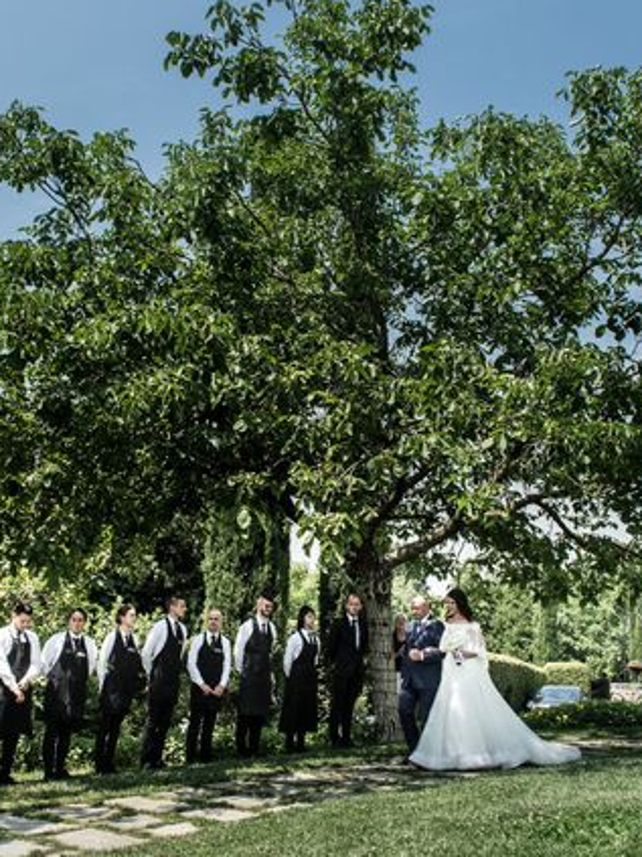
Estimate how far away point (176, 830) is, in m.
7.39
